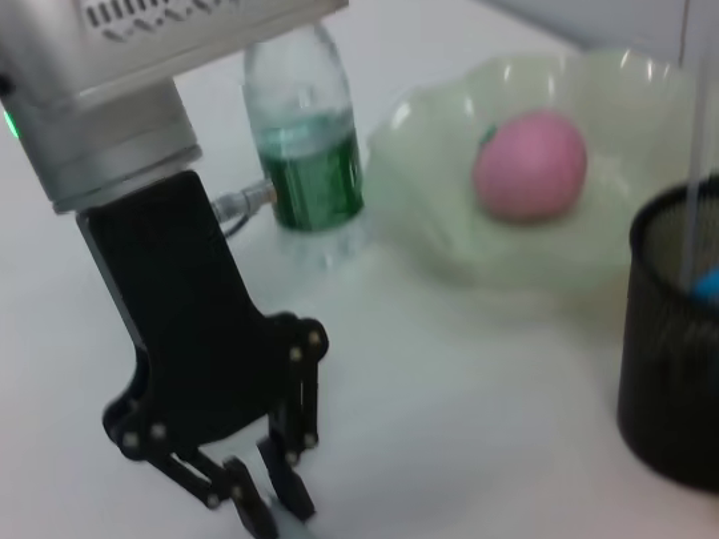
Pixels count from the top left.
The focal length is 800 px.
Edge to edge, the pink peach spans 0.064 meters.
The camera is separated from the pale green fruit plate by 0.474 meters.
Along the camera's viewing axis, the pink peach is 0.463 meters out.
